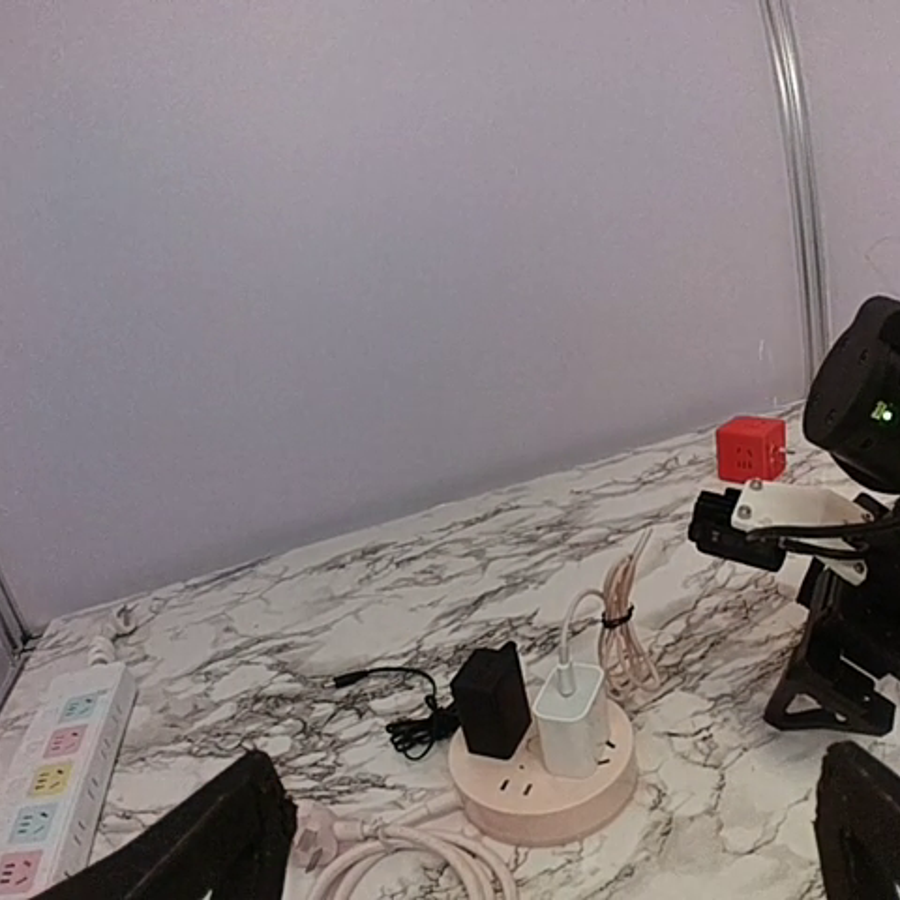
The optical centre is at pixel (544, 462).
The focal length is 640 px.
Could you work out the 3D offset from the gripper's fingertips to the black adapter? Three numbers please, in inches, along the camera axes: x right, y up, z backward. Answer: (-1.1, -2.2, -8.0)
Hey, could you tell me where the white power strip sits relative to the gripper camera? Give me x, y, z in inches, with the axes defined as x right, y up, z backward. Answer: (-12.1, -8.6, -10.2)
